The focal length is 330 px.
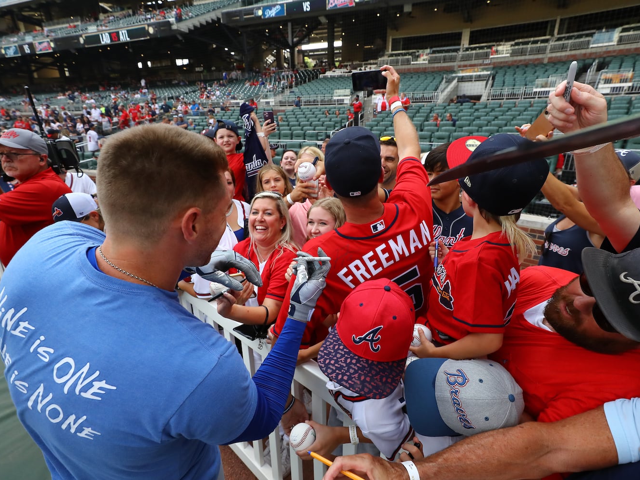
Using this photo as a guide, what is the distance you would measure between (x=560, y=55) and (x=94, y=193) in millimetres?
22424

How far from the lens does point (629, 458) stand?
0.90 meters

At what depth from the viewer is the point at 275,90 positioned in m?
21.2

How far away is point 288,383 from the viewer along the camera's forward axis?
1.21 m

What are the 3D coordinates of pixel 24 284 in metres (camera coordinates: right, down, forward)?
(-0.87, 0.13, 1.00)

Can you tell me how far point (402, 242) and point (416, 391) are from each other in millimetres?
656

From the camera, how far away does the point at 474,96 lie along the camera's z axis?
54.8 ft

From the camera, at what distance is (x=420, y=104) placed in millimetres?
14866

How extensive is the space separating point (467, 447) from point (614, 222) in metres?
1.03

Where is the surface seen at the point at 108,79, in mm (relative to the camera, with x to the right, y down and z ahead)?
(-20479, -15542, 32456)

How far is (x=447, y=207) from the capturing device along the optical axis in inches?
101

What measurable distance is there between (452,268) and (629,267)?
50 cm

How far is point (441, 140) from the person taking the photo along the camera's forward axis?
9277 mm

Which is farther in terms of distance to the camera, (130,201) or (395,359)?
(395,359)

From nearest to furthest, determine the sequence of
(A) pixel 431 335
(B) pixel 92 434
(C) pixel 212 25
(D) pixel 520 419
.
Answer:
(B) pixel 92 434, (D) pixel 520 419, (A) pixel 431 335, (C) pixel 212 25

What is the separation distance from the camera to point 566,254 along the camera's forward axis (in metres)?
2.17

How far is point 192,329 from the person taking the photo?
3.03 feet

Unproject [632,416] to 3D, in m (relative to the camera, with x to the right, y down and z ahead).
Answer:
(0.88, 0.50, 0.91)

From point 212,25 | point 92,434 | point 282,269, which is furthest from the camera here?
point 212,25

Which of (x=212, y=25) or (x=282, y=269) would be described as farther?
(x=212, y=25)

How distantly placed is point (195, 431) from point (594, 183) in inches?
62.3

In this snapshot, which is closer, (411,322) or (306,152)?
(411,322)

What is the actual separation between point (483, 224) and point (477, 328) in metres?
0.42
